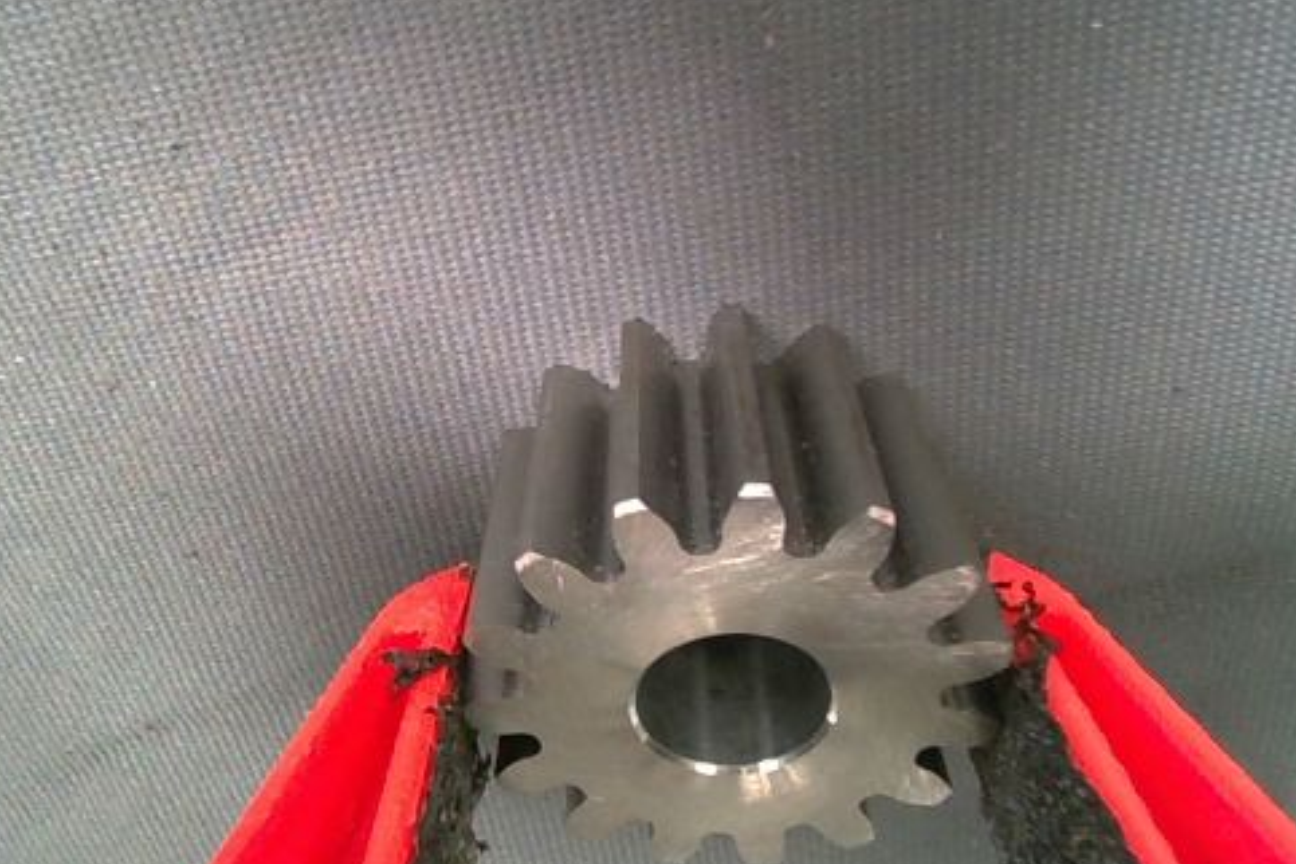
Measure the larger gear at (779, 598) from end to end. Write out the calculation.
True size ≈ 4.0 cm
Endpoints: (483, 545), (1003, 639)
Apparent size = sqrt((1003 - 483)^2 + (639 - 545)^2) = 528 px
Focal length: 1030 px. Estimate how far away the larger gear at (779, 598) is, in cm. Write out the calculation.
Distance = focal length * true size / apparent size = 1030 * 4.0 / 528 = 7.8 cm
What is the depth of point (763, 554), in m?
0.071
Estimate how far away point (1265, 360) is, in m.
0.096
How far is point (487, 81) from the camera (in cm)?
8.2
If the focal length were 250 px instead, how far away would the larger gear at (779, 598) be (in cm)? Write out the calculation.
Distance = focal length * true size / apparent size = 250 * 4.0 / 528 = 1.9 cm
